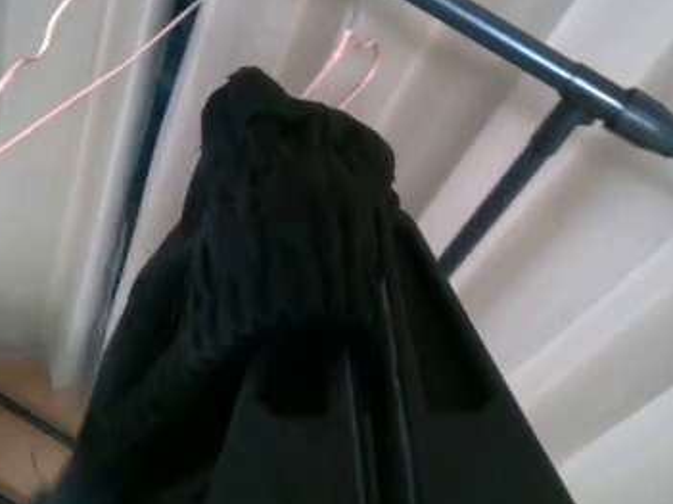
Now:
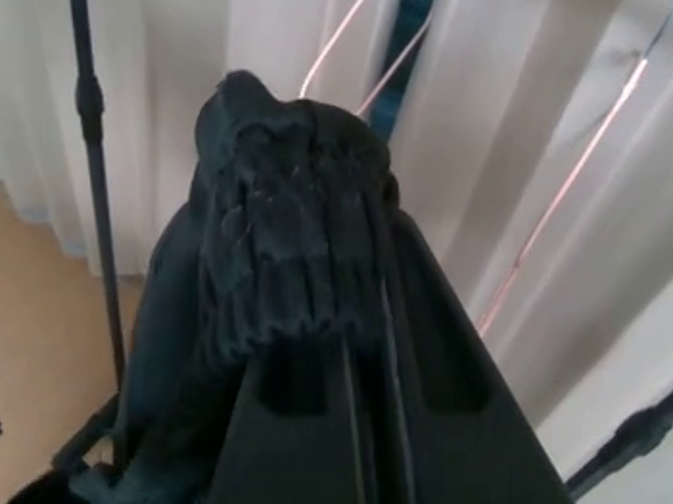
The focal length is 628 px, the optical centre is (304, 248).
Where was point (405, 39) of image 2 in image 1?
[179, 10]
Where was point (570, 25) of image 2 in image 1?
[323, 12]
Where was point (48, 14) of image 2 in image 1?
out of view
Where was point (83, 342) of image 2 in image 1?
out of view
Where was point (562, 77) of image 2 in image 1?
[316, 57]
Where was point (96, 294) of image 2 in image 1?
out of view
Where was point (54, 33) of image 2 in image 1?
out of view
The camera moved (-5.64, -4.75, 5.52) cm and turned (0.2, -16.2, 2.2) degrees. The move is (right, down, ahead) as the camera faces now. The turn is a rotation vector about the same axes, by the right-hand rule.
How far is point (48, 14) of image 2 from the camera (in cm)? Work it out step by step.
Same point in image 1: out of view, so can't triangulate
Depth ≈ 103.3 cm
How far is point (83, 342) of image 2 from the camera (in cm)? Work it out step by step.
Same point in image 1: out of view, so can't triangulate
Depth ≈ 148.0 cm
